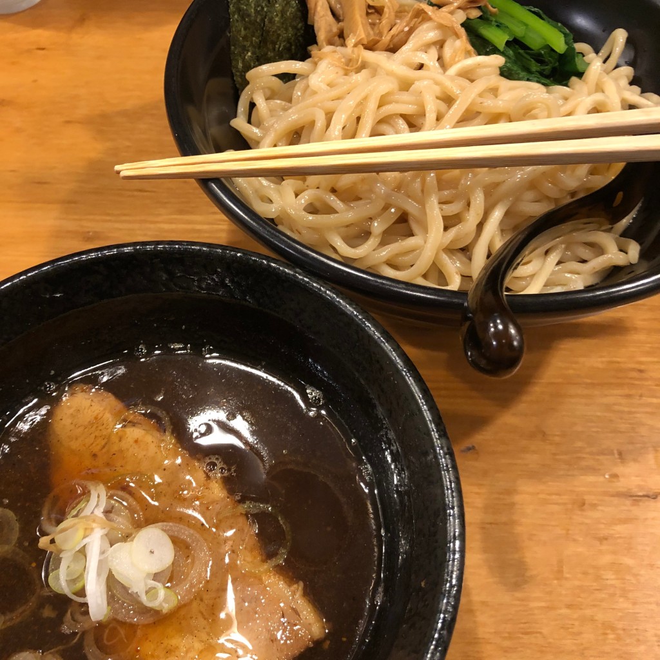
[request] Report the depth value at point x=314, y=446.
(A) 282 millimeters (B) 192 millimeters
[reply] (A) 282 millimeters
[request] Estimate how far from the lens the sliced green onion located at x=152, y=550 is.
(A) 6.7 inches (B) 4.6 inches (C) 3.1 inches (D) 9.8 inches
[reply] (D) 9.8 inches
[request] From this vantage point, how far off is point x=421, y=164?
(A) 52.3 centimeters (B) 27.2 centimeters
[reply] (B) 27.2 centimeters
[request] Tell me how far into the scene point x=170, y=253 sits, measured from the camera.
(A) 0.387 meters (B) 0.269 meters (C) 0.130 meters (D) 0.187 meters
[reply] (B) 0.269 meters
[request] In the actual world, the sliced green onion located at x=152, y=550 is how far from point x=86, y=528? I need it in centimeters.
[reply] 2.2 centimeters
